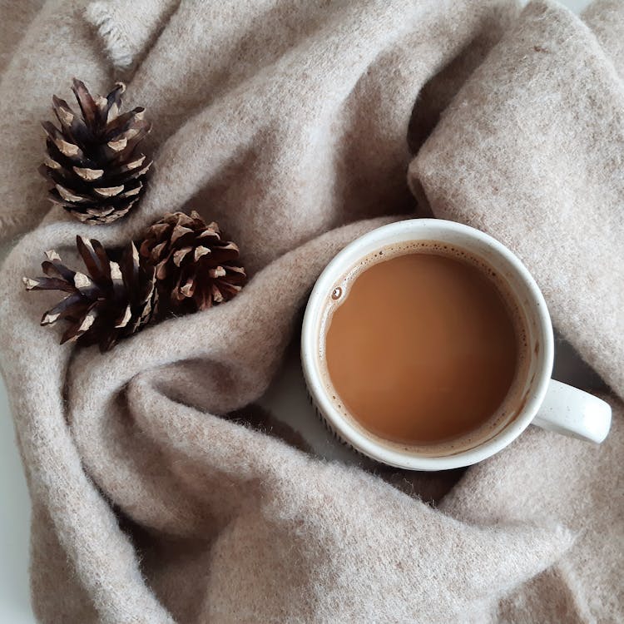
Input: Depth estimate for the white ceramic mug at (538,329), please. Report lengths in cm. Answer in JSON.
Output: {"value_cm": 35.5}
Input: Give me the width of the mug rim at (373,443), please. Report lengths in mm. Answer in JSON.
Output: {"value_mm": 88}
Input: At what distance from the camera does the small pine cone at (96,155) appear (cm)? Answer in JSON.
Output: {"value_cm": 36.3}
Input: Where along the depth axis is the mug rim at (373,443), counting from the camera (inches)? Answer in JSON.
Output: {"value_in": 13.8}
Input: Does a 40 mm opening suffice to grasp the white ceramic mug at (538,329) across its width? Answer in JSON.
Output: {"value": false}
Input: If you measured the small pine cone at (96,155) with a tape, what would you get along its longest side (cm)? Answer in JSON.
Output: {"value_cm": 5.1}
